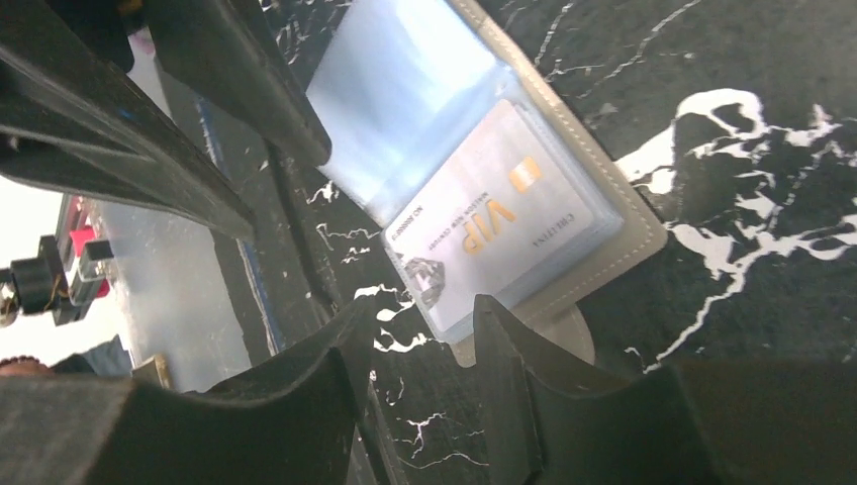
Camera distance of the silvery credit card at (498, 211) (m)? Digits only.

0.161

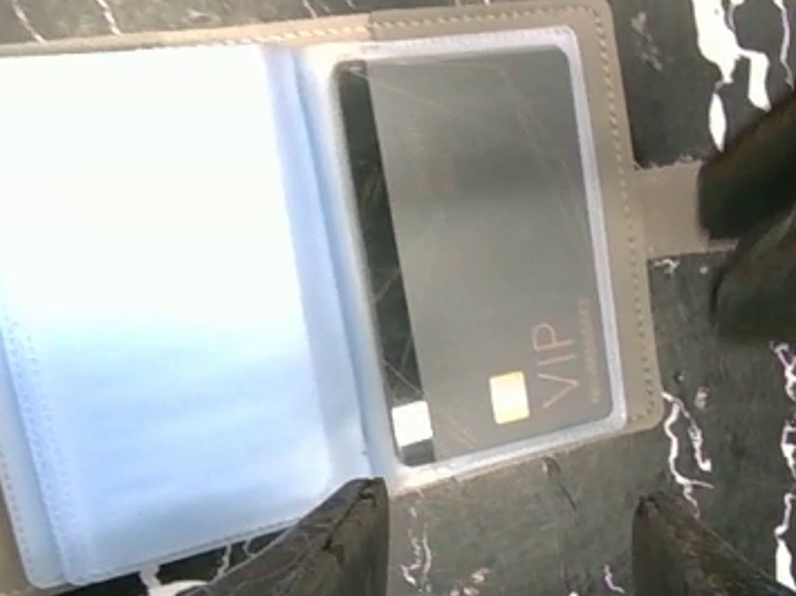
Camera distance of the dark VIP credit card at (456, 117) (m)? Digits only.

0.208

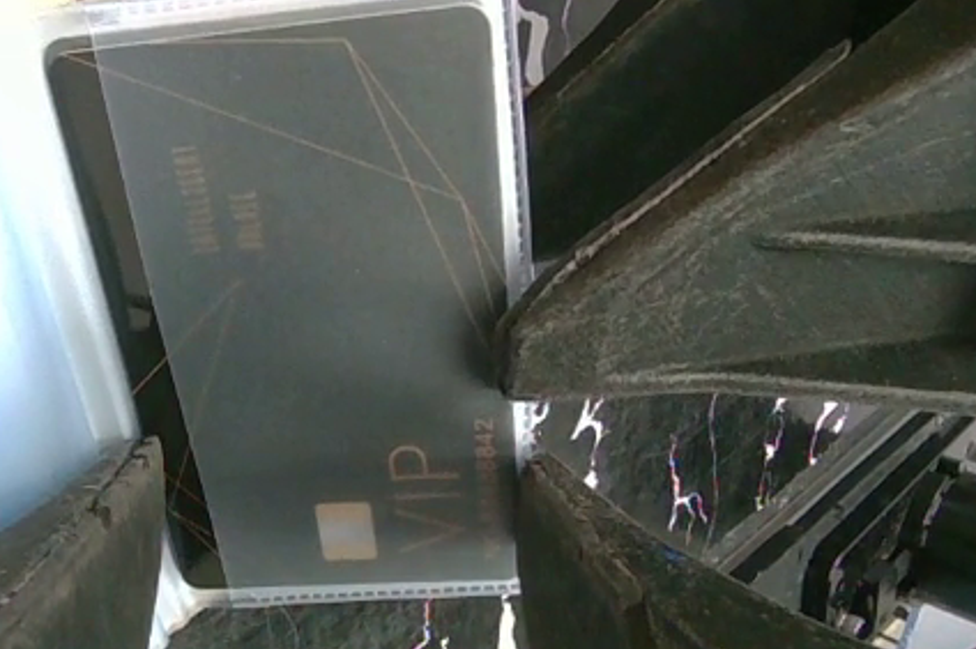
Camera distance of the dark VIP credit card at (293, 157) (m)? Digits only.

0.121

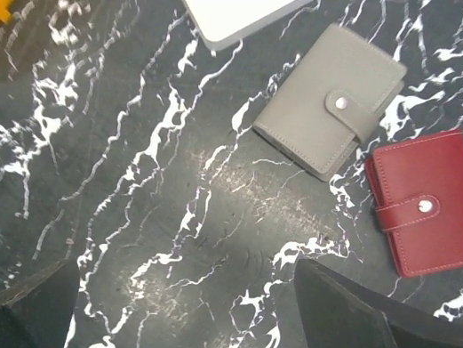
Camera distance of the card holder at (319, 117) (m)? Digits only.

0.306

